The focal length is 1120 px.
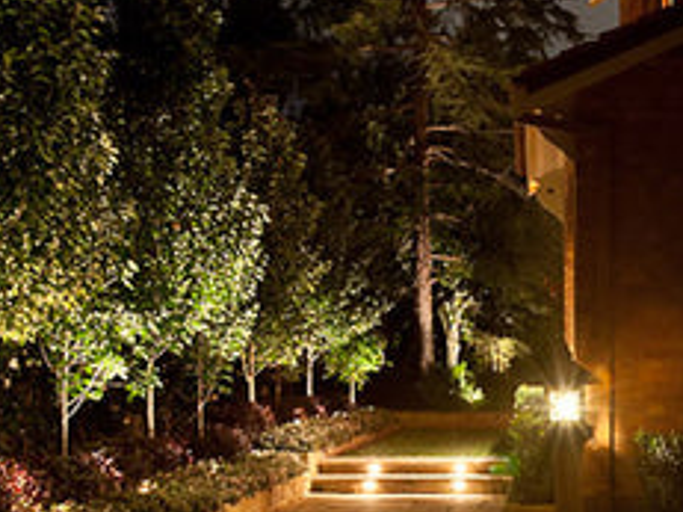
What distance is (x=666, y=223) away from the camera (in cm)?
979

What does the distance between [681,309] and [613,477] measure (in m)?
1.63

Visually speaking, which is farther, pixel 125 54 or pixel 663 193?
pixel 125 54

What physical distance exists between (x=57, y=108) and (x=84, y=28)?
0.94 meters

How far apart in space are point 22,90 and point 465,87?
15.0 meters

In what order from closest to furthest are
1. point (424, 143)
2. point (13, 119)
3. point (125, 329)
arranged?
1. point (13, 119)
2. point (125, 329)
3. point (424, 143)

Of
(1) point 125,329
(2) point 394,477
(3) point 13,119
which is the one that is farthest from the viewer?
(2) point 394,477

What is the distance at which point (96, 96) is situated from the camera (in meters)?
10.3

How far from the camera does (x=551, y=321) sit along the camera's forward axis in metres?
26.0

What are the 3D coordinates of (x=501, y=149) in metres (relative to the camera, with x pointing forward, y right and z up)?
(24.99, 3.60, 2.40)

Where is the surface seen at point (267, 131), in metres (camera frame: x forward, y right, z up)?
(17.13, -1.06, 1.85)

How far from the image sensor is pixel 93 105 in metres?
9.85

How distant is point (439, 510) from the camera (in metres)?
14.0

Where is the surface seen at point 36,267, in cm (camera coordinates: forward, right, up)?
(901, -230, -10)

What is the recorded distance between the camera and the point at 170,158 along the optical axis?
1353cm

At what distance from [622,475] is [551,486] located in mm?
1717

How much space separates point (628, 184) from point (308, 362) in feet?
38.3

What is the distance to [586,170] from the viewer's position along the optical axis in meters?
9.93

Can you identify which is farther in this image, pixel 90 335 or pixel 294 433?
pixel 294 433

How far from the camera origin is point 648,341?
9.77 metres

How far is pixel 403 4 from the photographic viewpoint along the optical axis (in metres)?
23.9

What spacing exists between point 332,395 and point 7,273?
57.3 feet
